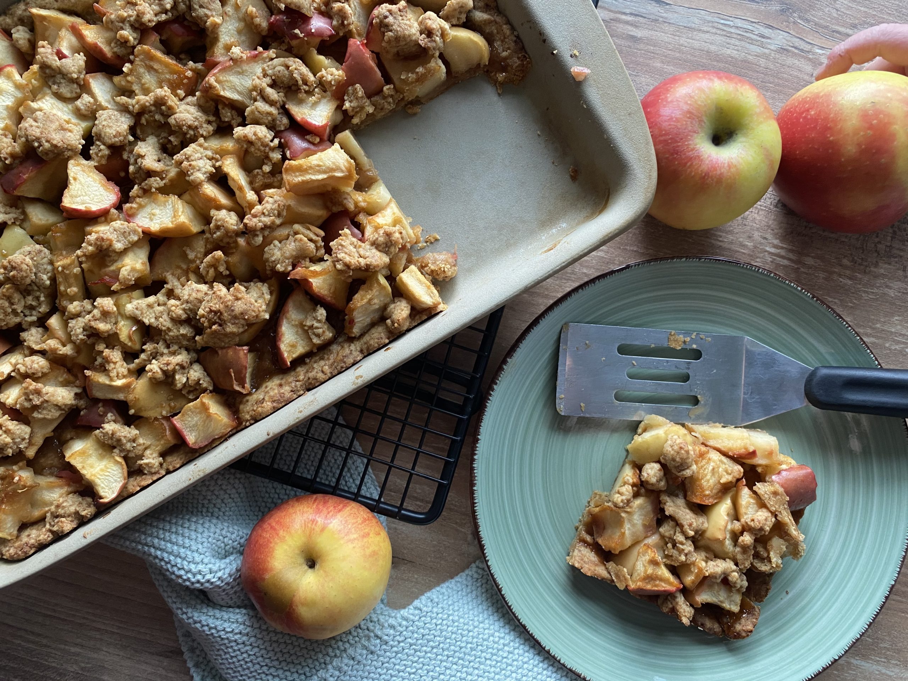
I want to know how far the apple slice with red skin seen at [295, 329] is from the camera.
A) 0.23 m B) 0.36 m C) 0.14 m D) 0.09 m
B)
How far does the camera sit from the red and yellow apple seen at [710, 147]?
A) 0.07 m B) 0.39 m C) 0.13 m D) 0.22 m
B)
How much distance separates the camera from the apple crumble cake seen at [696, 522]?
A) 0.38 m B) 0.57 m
A)
